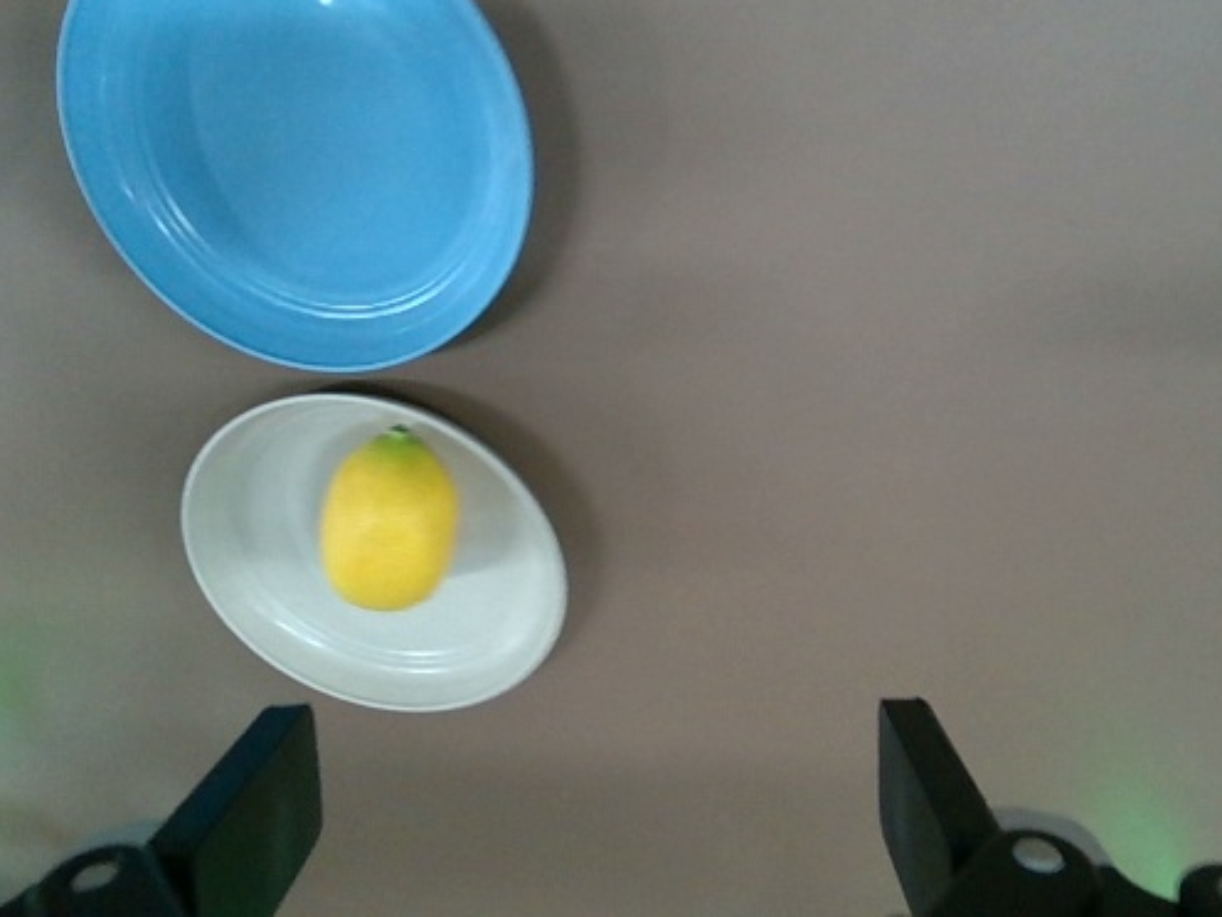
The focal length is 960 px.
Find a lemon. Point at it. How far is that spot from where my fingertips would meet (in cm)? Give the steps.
Where the fingertips would meet: at (601, 716), depth ≈ 16.4 cm
Lemon: at (390, 521), depth ≈ 41.9 cm
Forward = object depth − fingertip depth = 41.9 − 16.4 = 25.5 cm
Right of the fingertips ≈ -10.9 cm
Down from the fingertips ≈ 0.7 cm
Straight-line distance = √(forward² + right² + down²) = √(25.5² + (-10.9)² + 0.7²) = 27.7 cm
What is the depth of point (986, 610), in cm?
47.4
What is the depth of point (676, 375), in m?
0.435
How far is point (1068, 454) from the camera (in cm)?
43.0
